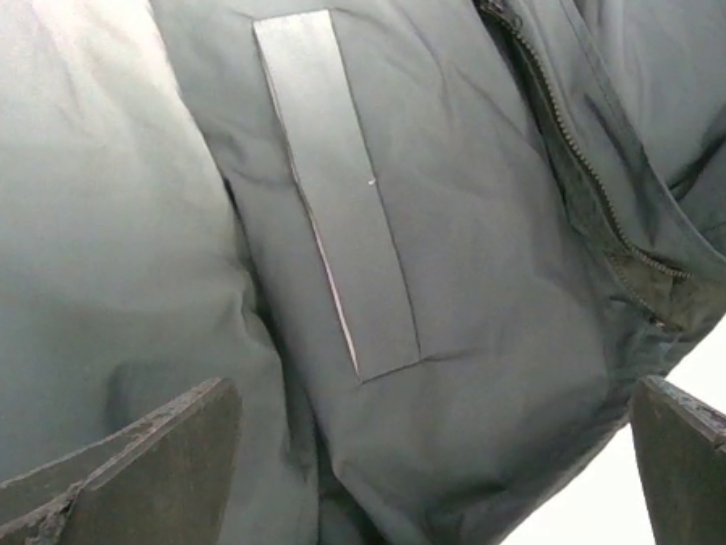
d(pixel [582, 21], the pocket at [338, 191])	184 mm
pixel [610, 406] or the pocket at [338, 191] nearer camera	The pocket at [338, 191]
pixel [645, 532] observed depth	412 mm
